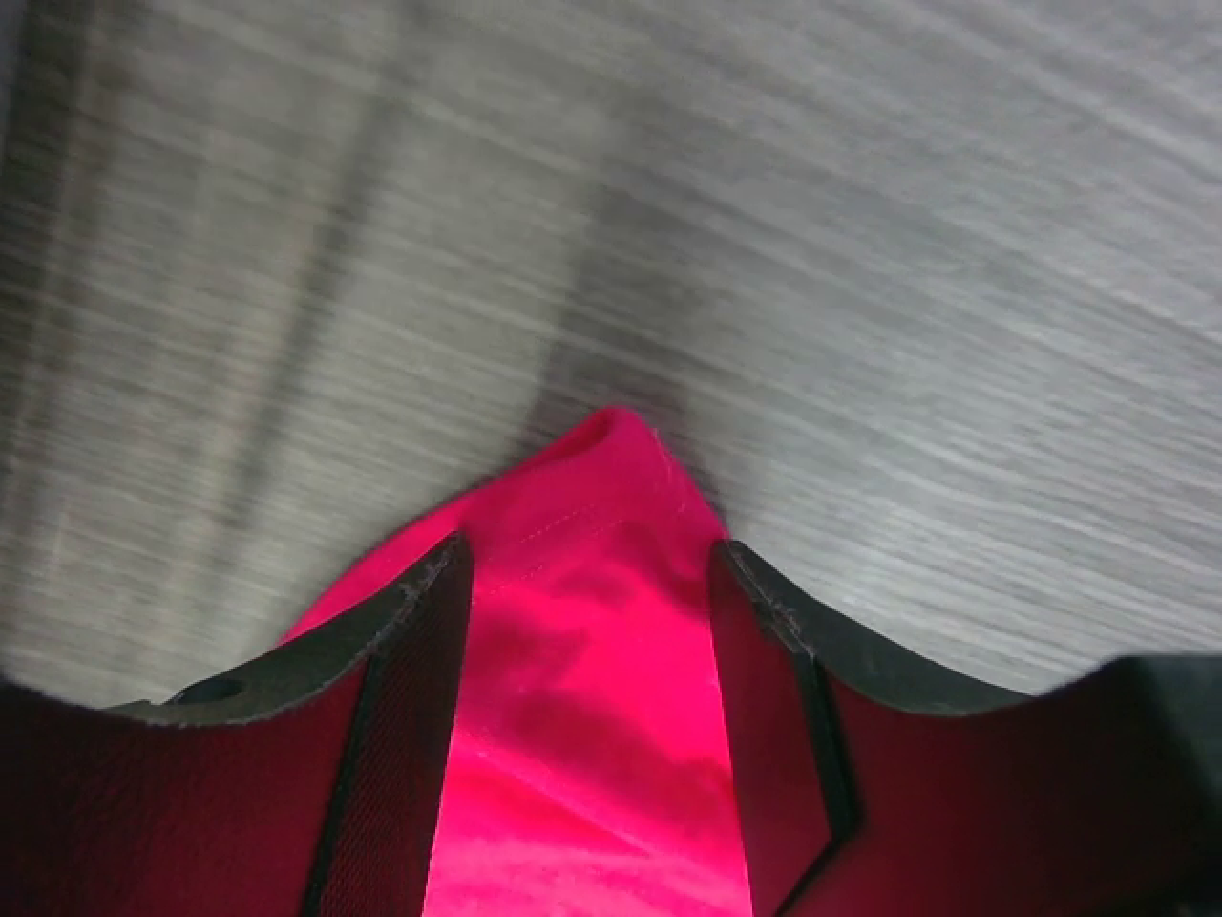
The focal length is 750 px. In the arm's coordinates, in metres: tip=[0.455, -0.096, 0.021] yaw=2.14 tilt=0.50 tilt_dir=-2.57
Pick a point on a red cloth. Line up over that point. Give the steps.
Red cloth: pixel (587, 797)
Where the gripper would land: (595, 554)
Gap right in the image ~ -0.003 m
Gap up in the image ~ -0.056 m
Image right, in the arm's axes = (cos(yaw), sin(yaw)) = (cos(2.14), sin(2.14)) = (-0.539, 0.842)
Image up, in the arm's axes = (-sin(yaw), cos(yaw)) = (-0.842, -0.539)
Move = gap right * image right + gap up * image up = -0.003 * (-0.539, 0.842) + (-0.056) * (-0.842, -0.539) = (0.049, 0.028) m
Target = tip + move = (0.455, -0.096) + (0.049, 0.028) = (0.504, -0.068) m
Length of the move = sqrt(0.049**2 + 0.028**2) = 0.056 m
Lined up already (within 0.02 m)? 0.056 >= 0.02, so no
